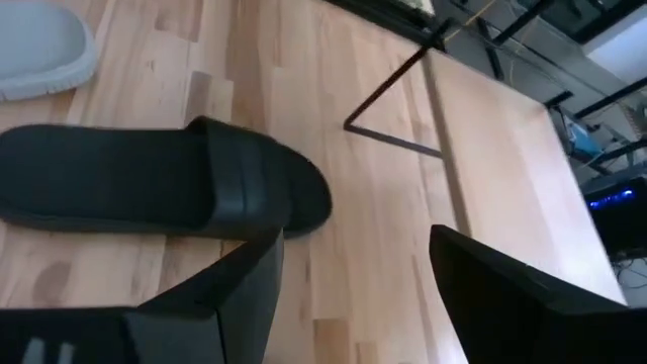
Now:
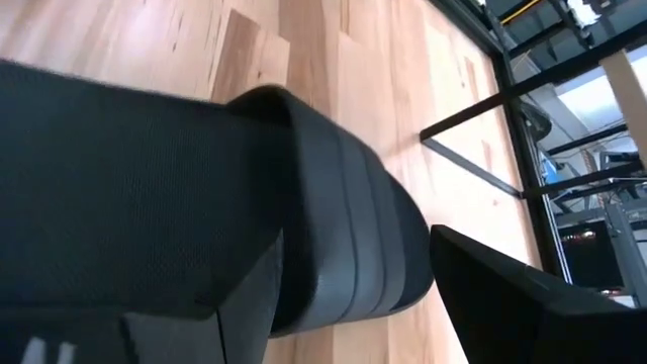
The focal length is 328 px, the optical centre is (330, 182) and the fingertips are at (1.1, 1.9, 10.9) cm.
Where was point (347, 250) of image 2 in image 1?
[238, 203]
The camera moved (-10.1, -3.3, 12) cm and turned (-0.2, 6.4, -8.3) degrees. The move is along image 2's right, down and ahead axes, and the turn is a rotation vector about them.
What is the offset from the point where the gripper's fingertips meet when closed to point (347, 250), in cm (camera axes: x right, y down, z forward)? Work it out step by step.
Same point in image 1: (238, 203)
Lens distortion: small
Without the rotation = (238, 203) rotated by (0.2, -6.4, 8.3) degrees = (195, 186)
Disparity in x = 195 - 347 = -152 px
Pixels from centre = 195 - 330 = -135 px
Depth = (focal length * move right - pixels from centre * move ahead) / disparity = (328 * (-10.1) - (-135) * 12) / (-152) = (-3312.8 - (-1620)) / (-152) = -1692.8 / (-152) = 11.1 cm
Right of the camera = (x - centre x) * depth / focal length = (347 - 330) * 11.1 / 328 = 0.6 cm
Down from the camera = (y - centre y) * depth / focal length = (250 - 182) * 11.1 / 328 = 2.3 cm
From the fingertips = (right, down, depth) - fingertips = (0.6, 2.3, 11.1) - (1.1, 1.9, 10.9) = (-0.5, 0.4, 0.2) cm
If I closed now, would that point be between the fingertips? yes
